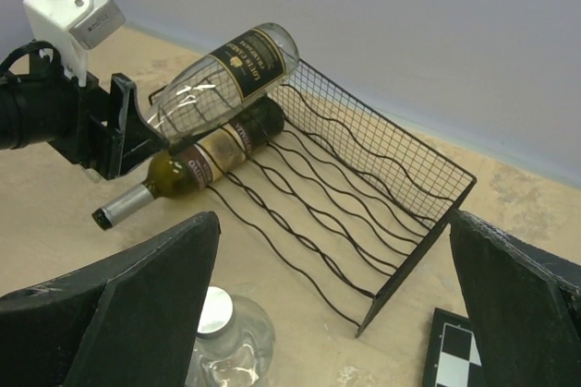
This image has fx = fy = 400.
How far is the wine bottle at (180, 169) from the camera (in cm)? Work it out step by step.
True size ≈ 29.4 cm
Opposite edges: (92, 216), (284, 116)
Apparent size = sqrt((284 - 92)^2 + (216 - 116)^2) = 216 px
Depth = focal length * true size / apparent size = 400 * 29.4 / 216 = 54.4 cm
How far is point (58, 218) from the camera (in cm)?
54.5
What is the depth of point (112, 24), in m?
0.312
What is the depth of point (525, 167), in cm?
70.3
